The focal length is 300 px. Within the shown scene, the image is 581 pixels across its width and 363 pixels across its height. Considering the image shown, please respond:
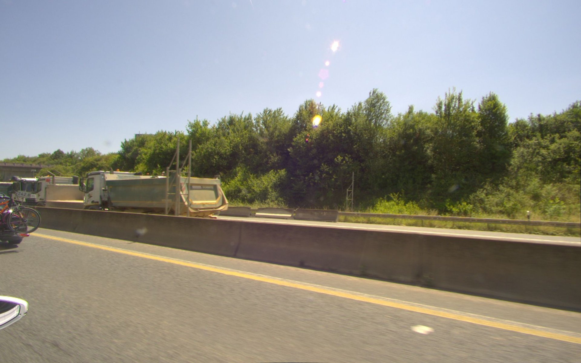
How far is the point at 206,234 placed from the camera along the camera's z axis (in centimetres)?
766

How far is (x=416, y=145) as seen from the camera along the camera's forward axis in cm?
2972

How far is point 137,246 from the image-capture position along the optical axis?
26.3ft

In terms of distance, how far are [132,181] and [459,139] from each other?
2804cm

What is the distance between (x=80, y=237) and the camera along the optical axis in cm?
950

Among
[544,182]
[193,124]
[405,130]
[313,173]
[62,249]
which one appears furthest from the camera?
[193,124]

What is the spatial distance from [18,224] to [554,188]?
30737 mm

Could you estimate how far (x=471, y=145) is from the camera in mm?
27205

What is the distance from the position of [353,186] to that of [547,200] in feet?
52.1

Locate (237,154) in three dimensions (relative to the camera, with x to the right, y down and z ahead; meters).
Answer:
(-7.90, -4.66, 44.20)

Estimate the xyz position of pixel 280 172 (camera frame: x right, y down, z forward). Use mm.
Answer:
(-1316, -1690, 36081)

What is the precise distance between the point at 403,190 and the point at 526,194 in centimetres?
947

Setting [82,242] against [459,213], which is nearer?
[82,242]

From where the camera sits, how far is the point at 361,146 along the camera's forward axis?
111 ft

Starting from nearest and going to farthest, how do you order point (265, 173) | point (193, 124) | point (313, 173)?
point (313, 173) < point (265, 173) < point (193, 124)

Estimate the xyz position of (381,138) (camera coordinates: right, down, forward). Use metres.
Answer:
(9.63, -5.01, 31.63)

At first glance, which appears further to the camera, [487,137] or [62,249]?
[487,137]

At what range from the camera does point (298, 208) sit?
32091mm

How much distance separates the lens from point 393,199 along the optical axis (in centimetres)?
2748

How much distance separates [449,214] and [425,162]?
8.28 m

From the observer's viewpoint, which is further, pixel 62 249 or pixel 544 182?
pixel 544 182

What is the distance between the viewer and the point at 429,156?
29.2 metres

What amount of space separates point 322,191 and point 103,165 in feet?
205
